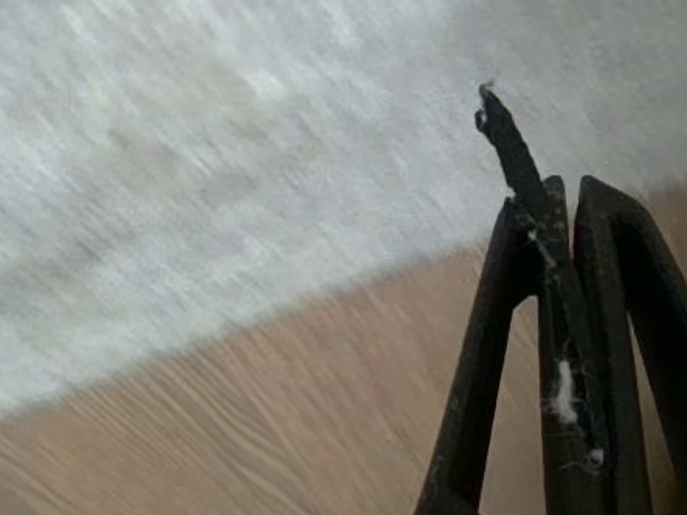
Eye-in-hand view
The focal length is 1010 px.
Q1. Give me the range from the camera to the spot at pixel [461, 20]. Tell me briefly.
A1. 375 mm.

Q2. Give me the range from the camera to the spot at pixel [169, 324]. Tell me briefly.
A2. 460 mm.

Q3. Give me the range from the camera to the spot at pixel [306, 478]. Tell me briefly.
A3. 552 mm.

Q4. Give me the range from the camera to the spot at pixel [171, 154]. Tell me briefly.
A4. 402 mm.

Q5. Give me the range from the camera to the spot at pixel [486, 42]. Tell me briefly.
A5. 381 mm.

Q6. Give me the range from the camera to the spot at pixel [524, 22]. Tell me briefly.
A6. 376 mm.

